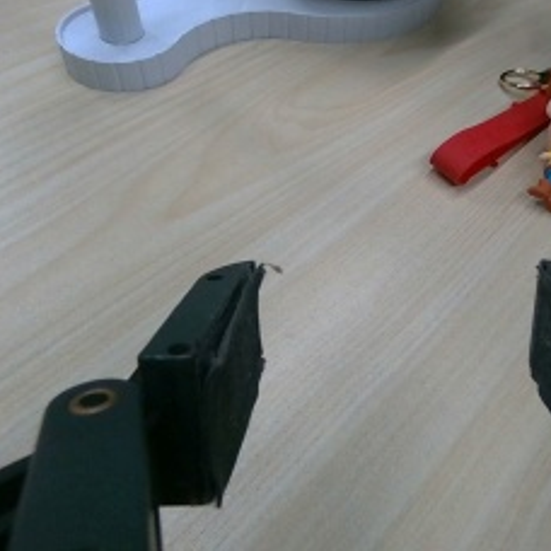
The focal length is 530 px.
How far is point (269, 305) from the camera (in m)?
0.186
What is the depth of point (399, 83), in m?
0.274
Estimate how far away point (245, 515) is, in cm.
14.5
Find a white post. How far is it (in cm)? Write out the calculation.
Pixel: (126, 18)
Edges: (91, 11), (136, 0)
Apparent size = √((136 − 91)² + (11 − 0)²) = 46 px
Real size ≈ 2.0 cm
Depth = focal length × real size / apparent size = 530 × 2.0 / 46 = 23.0 cm
